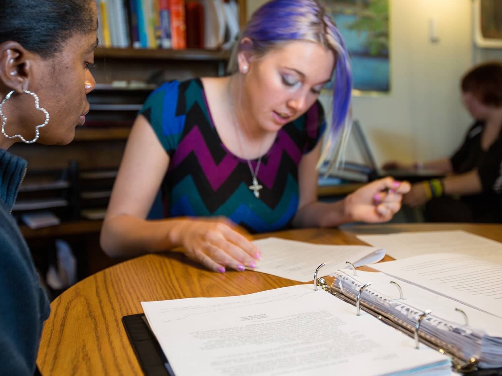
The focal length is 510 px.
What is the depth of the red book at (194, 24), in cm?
239.5
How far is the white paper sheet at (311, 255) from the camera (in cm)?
95.4
